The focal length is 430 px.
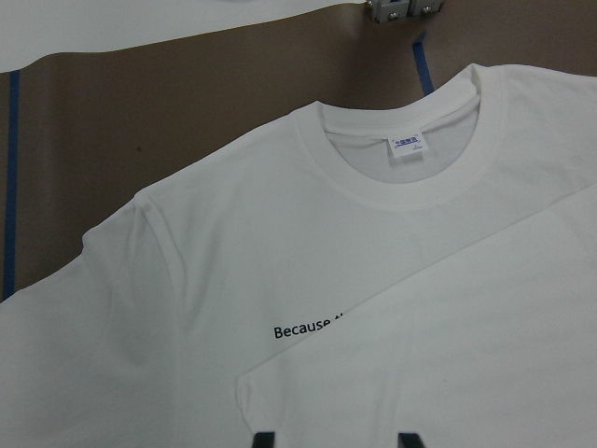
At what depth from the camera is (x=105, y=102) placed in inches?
16.59

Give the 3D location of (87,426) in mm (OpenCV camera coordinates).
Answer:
(-164, 157, 333)

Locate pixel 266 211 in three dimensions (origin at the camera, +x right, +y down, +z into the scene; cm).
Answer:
(-2.9, -1.0, 37.8)

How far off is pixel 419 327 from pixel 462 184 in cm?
13.0

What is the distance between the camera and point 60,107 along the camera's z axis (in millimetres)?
422

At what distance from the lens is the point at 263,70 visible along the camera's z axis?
422 millimetres

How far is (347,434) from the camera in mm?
318

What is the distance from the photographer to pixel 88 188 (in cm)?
39.5

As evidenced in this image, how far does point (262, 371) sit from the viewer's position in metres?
0.34

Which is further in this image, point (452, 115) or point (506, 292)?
point (452, 115)

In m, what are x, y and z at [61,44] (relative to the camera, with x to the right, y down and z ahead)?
(-0.249, -0.186, 0.448)

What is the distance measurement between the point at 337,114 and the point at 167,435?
30.5cm

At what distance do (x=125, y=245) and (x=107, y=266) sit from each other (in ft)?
0.08

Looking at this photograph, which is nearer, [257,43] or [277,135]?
[277,135]

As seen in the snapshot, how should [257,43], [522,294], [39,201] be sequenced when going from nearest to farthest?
[522,294], [39,201], [257,43]

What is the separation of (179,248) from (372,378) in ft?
0.63

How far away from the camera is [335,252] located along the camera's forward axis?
363 millimetres

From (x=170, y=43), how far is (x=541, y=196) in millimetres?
380

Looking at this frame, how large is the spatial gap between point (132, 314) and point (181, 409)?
0.09 meters

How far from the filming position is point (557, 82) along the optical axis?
0.40 meters

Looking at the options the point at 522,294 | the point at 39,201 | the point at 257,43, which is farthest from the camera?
the point at 257,43

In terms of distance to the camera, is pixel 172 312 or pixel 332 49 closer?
pixel 172 312

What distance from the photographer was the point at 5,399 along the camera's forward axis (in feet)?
1.12
